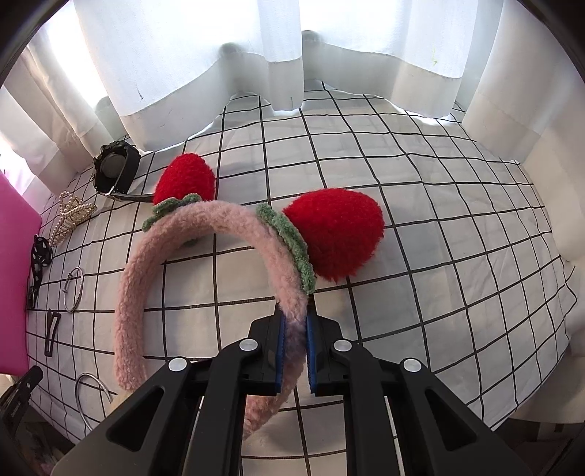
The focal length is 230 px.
| excess range of the pink fuzzy headband at x=205, y=227 relative to point x=365, y=253 | 1.1 in |
| point x=293, y=95 to point x=114, y=318 depth separation | 3.2 in |
| point-to-point distance the pink fuzzy headband at x=205, y=227–point x=114, y=318 | 4.3 in |
| distance from the red strawberry ear at x=332, y=234 to point x=449, y=100 | 10.9 in |
| camera depth of point x=342, y=437 | 4.3 in |
| measured depth of the red strawberry ear at x=332, y=234 | 4.6 in |
| direct distance point x=342, y=437–point x=365, y=253 | 4.9 in |
